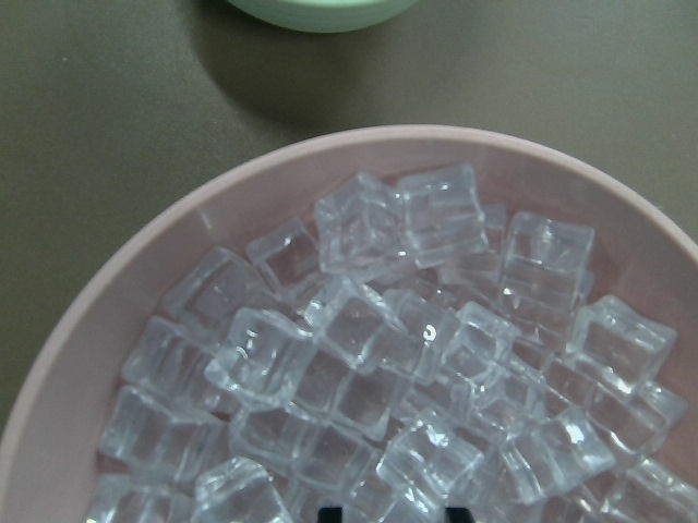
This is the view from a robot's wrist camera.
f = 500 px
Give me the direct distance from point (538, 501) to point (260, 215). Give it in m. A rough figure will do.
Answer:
0.13 metres
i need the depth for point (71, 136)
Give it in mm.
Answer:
211 millimetres
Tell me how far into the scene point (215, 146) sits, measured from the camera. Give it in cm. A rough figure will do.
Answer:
22 centimetres
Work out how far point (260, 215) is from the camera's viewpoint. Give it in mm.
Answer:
144 millimetres
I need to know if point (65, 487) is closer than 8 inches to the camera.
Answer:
yes
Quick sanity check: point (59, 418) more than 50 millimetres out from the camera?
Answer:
yes
